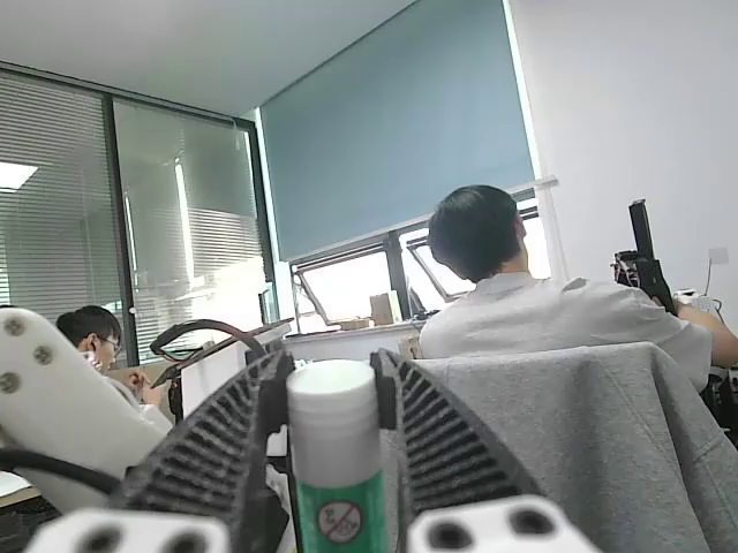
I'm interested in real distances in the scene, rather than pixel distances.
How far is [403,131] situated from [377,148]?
164 mm

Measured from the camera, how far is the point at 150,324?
2625mm

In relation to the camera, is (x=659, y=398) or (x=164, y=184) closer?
(x=659, y=398)

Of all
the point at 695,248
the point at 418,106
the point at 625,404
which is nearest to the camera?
the point at 625,404

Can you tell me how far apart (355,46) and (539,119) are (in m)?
1.105

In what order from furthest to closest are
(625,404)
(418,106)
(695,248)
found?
(418,106), (695,248), (625,404)

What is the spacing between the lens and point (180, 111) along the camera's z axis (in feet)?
9.732

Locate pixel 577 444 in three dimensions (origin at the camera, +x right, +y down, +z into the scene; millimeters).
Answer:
(220, 176, 538)

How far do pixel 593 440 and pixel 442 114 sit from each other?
6.371 ft

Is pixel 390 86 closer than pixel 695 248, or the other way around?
pixel 695 248

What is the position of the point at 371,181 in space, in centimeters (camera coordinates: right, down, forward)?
(4.9, -44.4, 255.9)

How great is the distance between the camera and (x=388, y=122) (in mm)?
2486

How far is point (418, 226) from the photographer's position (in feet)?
7.843

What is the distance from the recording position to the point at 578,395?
1.770ft

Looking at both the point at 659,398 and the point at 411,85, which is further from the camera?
the point at 411,85

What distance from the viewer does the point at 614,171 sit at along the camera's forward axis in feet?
5.878

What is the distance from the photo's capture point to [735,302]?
1.556 meters

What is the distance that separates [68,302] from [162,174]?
843 mm

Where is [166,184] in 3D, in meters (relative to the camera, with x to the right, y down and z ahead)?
(-1.052, -0.470, 2.830)

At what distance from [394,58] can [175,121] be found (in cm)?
129.6

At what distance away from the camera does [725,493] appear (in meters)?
0.493

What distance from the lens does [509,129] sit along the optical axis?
206.9 centimetres

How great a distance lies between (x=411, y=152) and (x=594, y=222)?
0.894 meters
